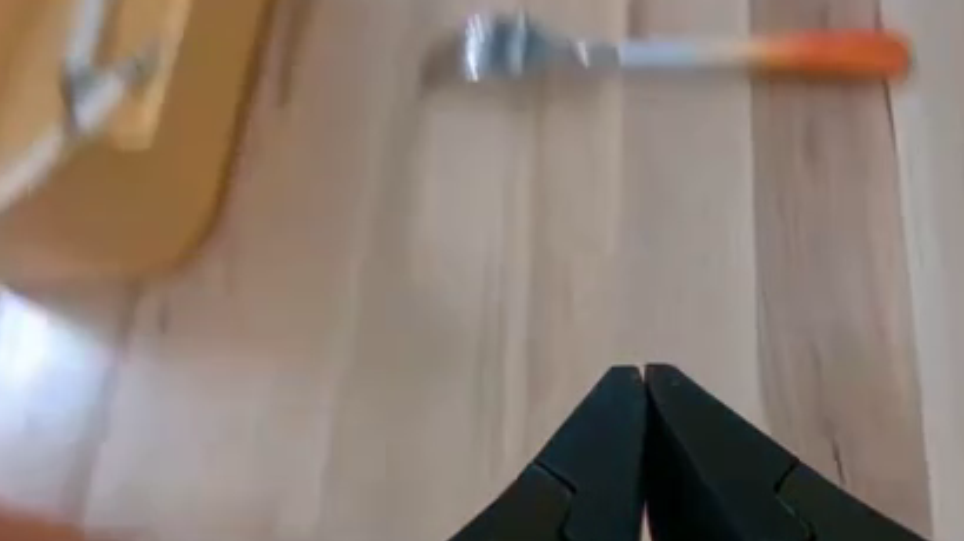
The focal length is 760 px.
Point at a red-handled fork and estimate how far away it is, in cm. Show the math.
Location: (692, 52)
Opposite edges: (438, 48), (908, 48)
Span in pixels = 908 − 438 = 470 px
Actual span ≈ 17.0 cm
Distance = focal length × actual span ÷ span in pixels = 760 × 17.0 ÷ 470 = 27.5 cm
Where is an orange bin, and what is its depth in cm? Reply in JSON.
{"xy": [8, 52], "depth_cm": 33.4}
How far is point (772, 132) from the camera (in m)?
0.251
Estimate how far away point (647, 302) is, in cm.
24.0
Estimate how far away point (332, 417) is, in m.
0.250
